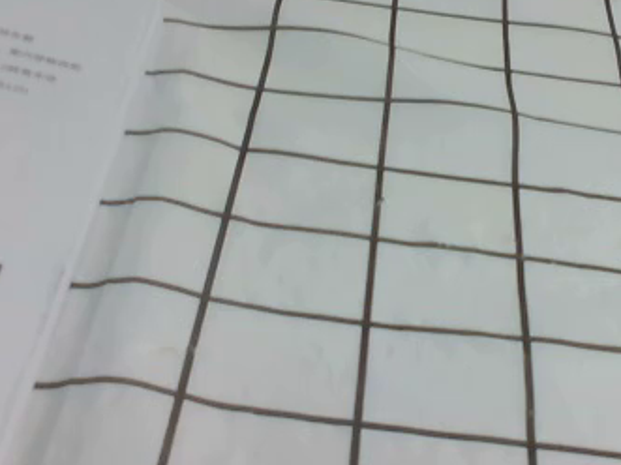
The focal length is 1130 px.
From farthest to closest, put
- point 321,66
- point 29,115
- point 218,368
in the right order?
point 321,66, point 29,115, point 218,368

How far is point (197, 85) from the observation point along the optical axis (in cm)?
41.9

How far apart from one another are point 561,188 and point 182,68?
0.146 m

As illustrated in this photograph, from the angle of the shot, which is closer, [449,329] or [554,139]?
[449,329]

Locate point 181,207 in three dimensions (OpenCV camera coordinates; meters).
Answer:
(-0.041, -0.008, 0.365)

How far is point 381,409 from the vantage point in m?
0.307

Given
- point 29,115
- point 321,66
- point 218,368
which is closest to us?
point 218,368

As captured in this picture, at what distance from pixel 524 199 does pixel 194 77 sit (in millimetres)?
129

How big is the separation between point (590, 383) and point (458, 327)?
42mm

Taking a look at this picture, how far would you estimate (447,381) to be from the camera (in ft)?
1.041

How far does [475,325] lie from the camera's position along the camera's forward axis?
0.335 metres

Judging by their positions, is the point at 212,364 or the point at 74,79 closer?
the point at 212,364

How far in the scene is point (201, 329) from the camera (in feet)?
1.062

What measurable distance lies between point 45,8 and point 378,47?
12.5cm

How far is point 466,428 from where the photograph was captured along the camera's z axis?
1.000 feet

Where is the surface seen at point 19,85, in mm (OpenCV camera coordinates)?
(-97, -49, 394)

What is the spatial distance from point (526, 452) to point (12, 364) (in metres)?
0.137

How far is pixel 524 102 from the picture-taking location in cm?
43.1

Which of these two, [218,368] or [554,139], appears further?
[554,139]

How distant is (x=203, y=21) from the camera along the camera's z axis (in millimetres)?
453

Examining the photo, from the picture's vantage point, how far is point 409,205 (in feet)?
1.236

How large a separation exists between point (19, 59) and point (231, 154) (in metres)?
0.082

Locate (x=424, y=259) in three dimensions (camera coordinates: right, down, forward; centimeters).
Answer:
(3.6, 0.9, 35.6)
